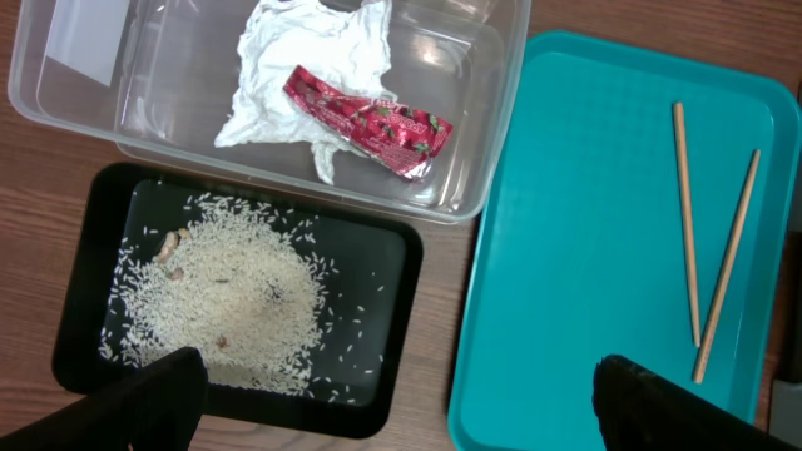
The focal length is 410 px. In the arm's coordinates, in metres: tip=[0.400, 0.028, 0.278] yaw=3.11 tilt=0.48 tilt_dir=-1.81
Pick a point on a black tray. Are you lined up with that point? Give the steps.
Black tray: at (374, 246)
Where the gripper would land: (368, 267)
Offset right in the picture ~ 0.004 m
Offset up in the picture ~ 0.019 m
Picture right, in the arm's axes = (cos(yaw), sin(yaw)) = (cos(3.11), sin(3.11)) = (-1.000, 0.032)
Picture up, in the arm's axes = (-sin(yaw), cos(yaw)) = (-0.032, -1.000)
Move = offset right * picture right + offset up * picture up = 0.004 * (-1.000, 0.032) + 0.019 * (-0.032, -1.000) = (-0.005, -0.019) m
Goal = tip + move = (0.400, 0.028) + (-0.005, -0.019) = (0.395, 0.009) m
Length of the move = sqrt((-0.005)**2 + (-0.019)**2) = 0.01965 m
Lined up (within 0.02 m)? 0.01965 < 0.02, so yes
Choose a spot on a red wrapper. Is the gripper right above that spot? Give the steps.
Red wrapper: at (402, 135)
Where the gripper would land: (368, 267)
Offset right in the picture ~ 0.026 m
Offset up in the picture ~ 0.112 m
Picture right, in the arm's axes = (cos(yaw), sin(yaw)) = (cos(3.11), sin(3.11)) = (-1.000, 0.032)
Picture up, in the arm's axes = (-sin(yaw), cos(yaw)) = (-0.032, -1.000)
Move = offset right * picture right + offset up * picture up = 0.026 * (-1.000, 0.032) + 0.112 * (-0.032, -1.000) = (-0.030, -0.111) m
Goal = tip + move = (0.400, 0.028) + (-0.030, -0.111) = (0.370, -0.083) m
Length of the move = sqrt((-0.030)**2 + (-0.111)**2) = 0.115 m
Lined up (within 0.02 m)? 0.115 >= 0.02, so no
